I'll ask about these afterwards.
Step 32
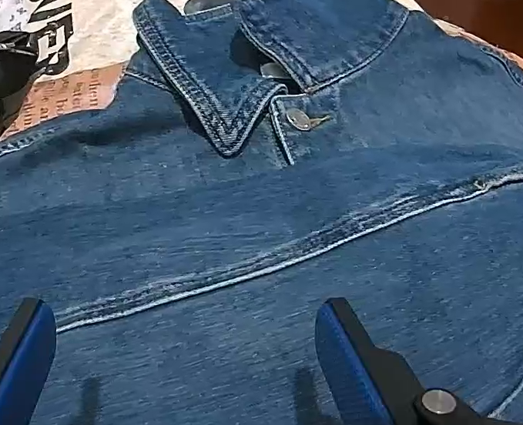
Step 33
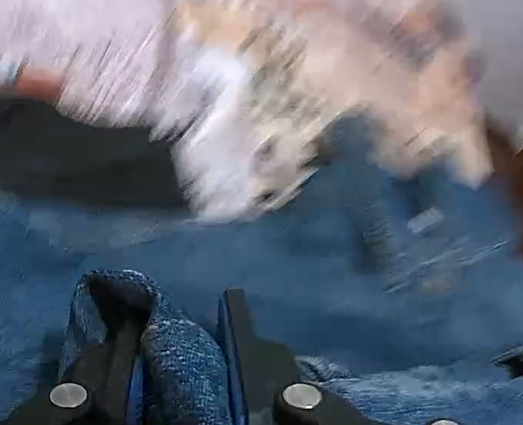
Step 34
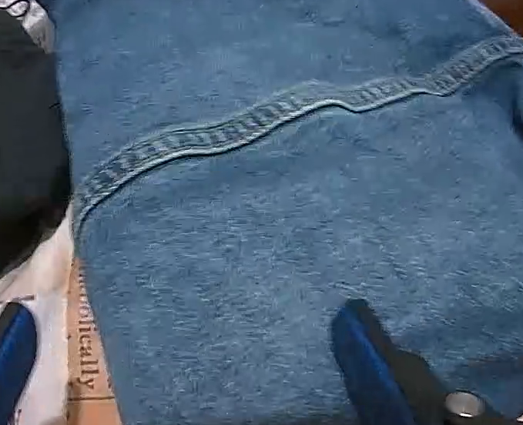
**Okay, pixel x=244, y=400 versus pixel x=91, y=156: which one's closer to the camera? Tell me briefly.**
Pixel x=244, y=400, by the look of it.

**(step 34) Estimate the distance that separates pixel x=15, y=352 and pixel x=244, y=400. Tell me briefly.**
Looks like 2.2 inches.

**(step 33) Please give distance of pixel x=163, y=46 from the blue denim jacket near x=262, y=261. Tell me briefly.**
Approximately 7.8 inches.

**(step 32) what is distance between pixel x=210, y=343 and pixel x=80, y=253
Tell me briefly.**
Somewhere around 3.0 inches.

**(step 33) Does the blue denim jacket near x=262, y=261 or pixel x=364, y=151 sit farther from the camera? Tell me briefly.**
The farther one is pixel x=364, y=151.

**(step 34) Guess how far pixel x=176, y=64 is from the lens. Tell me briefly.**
Looks like 6.7 inches.

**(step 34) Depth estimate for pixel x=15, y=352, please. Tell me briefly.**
Maybe 3.4 inches.

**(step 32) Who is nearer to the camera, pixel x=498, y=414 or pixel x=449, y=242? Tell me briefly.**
Pixel x=498, y=414 is in front.

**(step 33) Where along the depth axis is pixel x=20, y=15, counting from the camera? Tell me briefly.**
11.2 inches.

